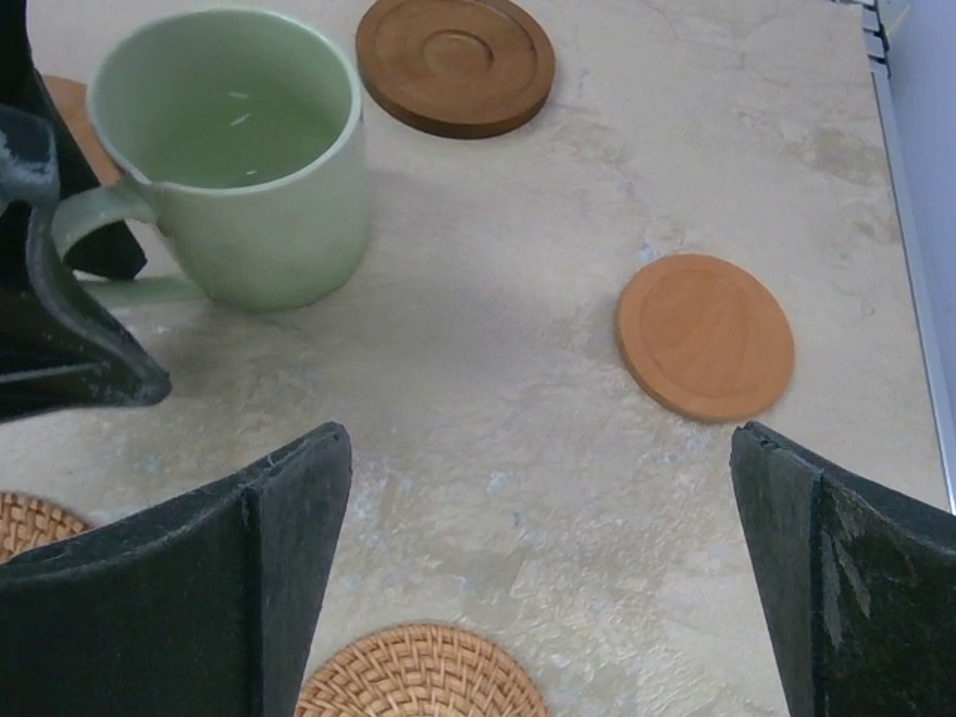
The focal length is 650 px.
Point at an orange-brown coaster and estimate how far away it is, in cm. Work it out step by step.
Pixel: (699, 320)
Edge pixels: (638, 272), (770, 404)
Apparent span = √((770 - 638)² + (404 - 272)²) = 187 px
Real span ≈ 8.9 cm
Depth = focal length × real span / apparent span = 650 × 8.9 / 187 = 30.9 cm
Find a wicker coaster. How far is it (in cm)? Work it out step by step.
Pixel: (421, 671)
Edge pixels: (320, 670), (522, 670)
Apparent span = 522 - 320 = 202 px
Real span ≈ 7.2 cm
Depth = focal length × real span / apparent span = 650 × 7.2 / 202 = 23.2 cm
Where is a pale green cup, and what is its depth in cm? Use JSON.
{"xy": [224, 100], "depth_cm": 25.7}
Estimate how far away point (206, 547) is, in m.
0.09
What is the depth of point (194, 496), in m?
0.10
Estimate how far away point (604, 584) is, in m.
0.26
